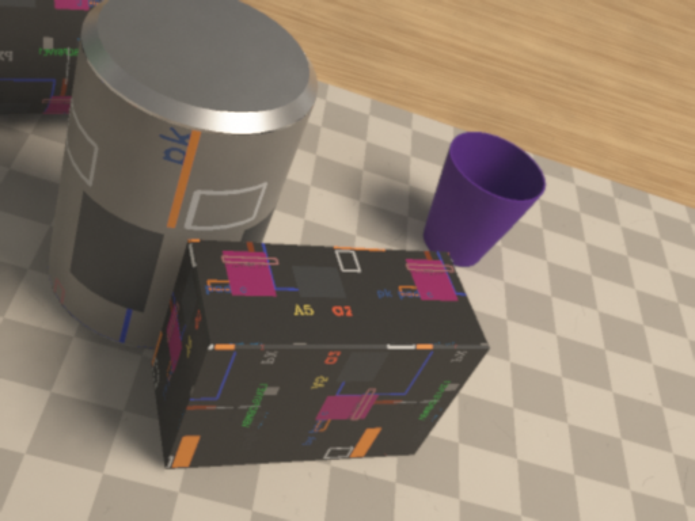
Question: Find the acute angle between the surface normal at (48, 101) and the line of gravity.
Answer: 68°

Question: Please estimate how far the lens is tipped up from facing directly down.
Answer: 48°

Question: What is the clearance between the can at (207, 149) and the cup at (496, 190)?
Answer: 9 cm

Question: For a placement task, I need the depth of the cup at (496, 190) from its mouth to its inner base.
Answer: 5 cm

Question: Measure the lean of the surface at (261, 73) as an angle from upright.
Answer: 90°

